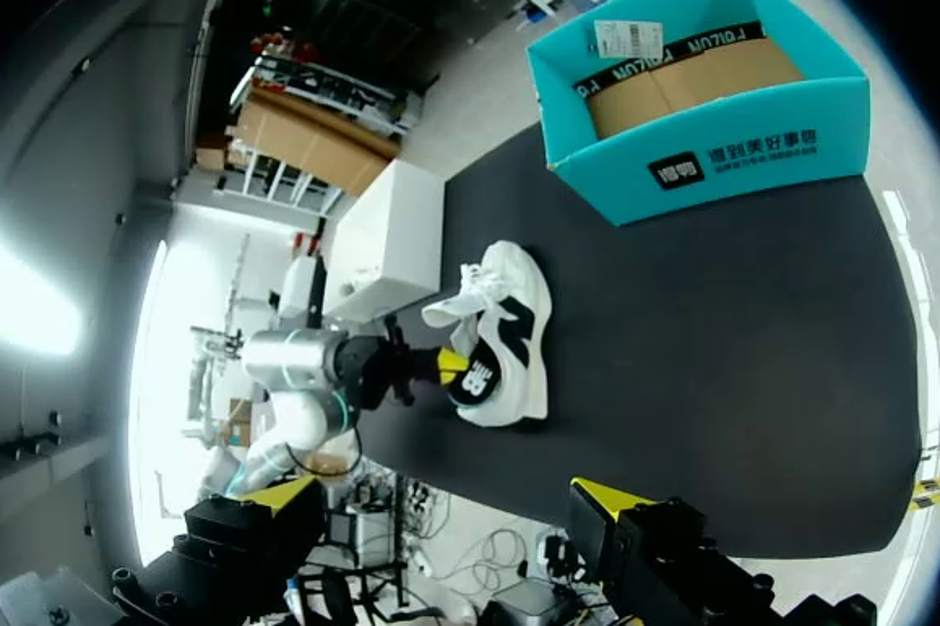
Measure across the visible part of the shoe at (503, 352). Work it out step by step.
True span ~ 23.6 cm
Edge pixels: (473, 265), (525, 415)
Apparent span = sqrt((525 - 473)**2 + (415 - 265)**2) = 159 px
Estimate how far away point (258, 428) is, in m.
3.65
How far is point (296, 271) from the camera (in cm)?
178.2
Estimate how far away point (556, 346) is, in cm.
47.3
